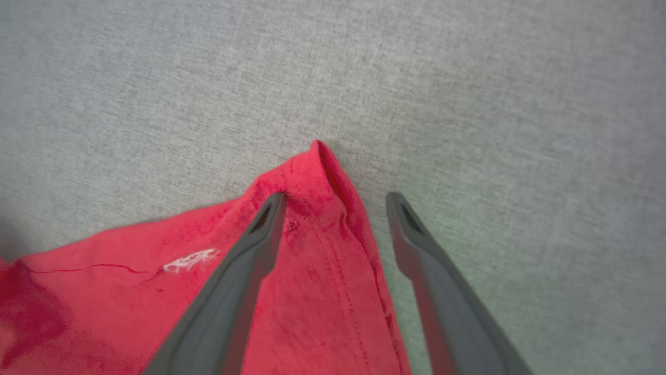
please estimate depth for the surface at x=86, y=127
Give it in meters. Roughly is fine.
0.13 m
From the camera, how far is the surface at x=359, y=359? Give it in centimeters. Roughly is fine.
11 cm
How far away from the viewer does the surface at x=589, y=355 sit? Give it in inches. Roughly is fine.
4 in
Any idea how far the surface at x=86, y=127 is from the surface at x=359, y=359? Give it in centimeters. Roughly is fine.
18 cm
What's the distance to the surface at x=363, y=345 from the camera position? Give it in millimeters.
113 mm
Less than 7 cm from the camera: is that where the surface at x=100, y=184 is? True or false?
False
